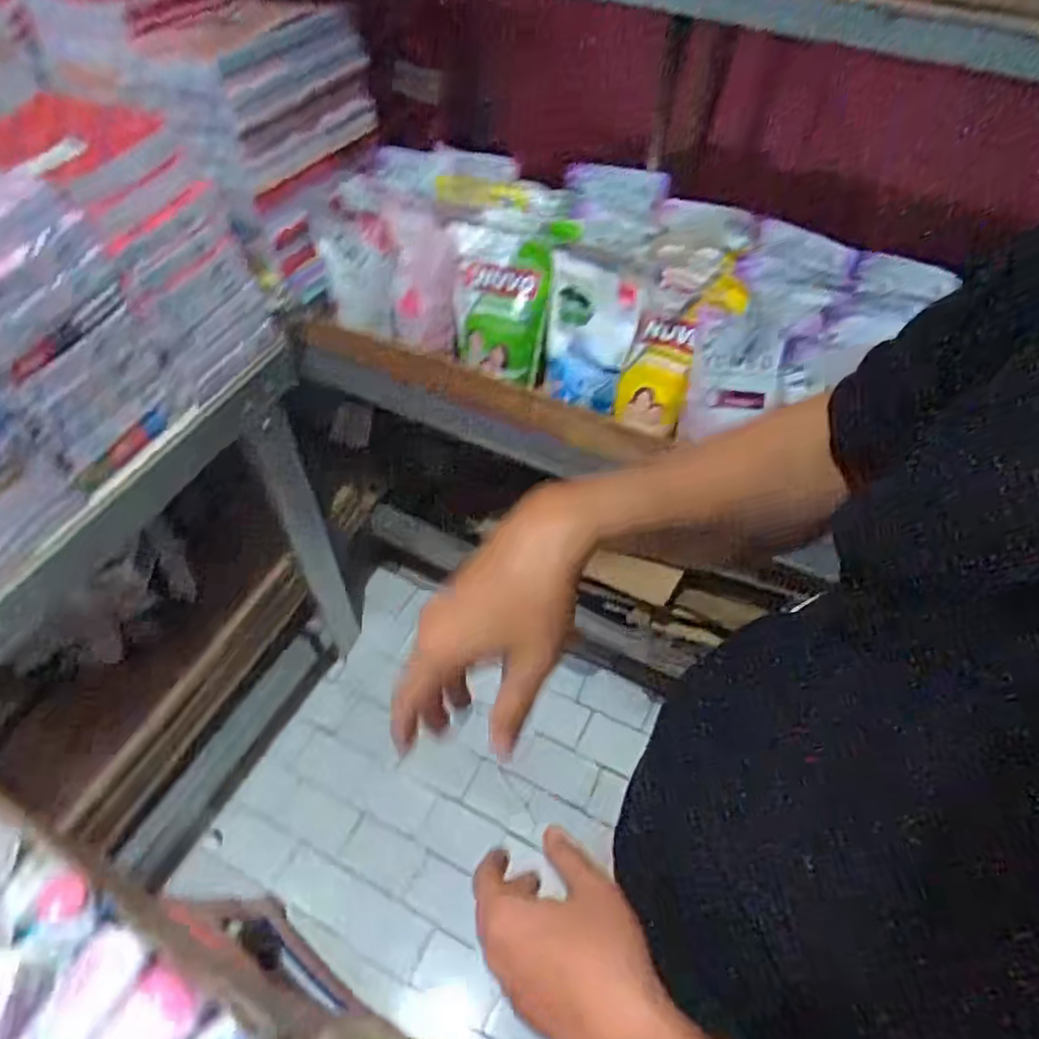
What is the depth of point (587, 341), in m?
0.836
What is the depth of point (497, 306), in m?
0.870
